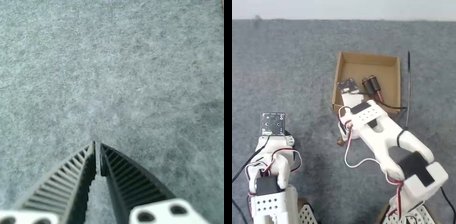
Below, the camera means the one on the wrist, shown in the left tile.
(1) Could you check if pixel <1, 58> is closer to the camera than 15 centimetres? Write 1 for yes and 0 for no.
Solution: 0
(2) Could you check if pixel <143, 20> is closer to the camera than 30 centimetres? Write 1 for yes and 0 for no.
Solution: 1
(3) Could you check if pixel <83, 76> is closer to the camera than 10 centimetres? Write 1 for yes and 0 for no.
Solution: 0
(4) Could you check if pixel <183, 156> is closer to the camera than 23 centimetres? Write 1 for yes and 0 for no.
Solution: 1
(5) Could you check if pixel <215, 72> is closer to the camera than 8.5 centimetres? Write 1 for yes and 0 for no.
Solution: 0
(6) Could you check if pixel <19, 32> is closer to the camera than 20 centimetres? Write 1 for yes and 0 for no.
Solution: 0
